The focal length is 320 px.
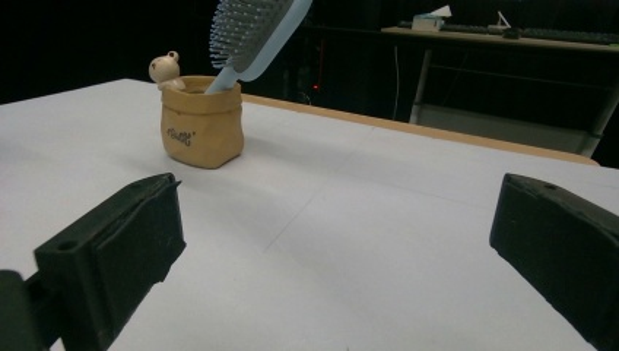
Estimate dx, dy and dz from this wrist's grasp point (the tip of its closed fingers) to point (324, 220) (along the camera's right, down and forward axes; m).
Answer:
(0.004, 0.029, 0.142)

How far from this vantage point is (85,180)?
0.963 feet

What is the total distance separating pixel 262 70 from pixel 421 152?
0.710ft

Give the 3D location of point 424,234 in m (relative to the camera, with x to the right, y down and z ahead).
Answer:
(0.089, 0.046, 0.243)

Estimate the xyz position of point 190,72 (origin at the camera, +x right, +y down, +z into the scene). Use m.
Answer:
(-0.563, -0.489, 1.503)

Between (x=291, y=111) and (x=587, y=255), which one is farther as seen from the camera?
(x=291, y=111)

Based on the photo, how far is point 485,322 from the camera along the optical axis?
17.7 cm

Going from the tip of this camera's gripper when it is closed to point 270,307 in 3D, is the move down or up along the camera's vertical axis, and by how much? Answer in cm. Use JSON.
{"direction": "down", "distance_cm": 6.9}

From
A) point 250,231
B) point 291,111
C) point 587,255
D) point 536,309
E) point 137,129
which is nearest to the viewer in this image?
point 587,255

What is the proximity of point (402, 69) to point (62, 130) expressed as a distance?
1551 millimetres

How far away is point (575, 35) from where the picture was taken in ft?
3.844

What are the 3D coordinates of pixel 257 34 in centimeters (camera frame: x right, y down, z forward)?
(-3.8, -10.4, 23.5)

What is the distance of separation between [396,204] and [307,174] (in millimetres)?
92

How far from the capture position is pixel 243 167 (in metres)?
0.327

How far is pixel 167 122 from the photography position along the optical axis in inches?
12.29

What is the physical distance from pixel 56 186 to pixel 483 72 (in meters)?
1.709

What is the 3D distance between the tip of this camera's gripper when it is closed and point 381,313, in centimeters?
10.4

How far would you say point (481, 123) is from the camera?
1.589 metres

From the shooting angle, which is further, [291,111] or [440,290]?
[291,111]

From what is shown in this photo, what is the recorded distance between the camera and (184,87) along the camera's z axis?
1.005 feet

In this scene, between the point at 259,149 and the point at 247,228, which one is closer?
the point at 247,228

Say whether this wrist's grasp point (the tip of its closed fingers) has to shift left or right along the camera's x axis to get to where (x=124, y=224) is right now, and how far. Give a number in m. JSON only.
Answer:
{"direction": "left", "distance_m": 0.047}

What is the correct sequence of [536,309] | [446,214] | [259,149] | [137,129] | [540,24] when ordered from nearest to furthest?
[536,309] → [446,214] → [259,149] → [137,129] → [540,24]

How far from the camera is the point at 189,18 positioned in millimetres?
1407

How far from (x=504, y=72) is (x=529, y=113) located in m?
0.227

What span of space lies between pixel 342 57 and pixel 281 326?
5.918 ft

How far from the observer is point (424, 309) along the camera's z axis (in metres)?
0.184
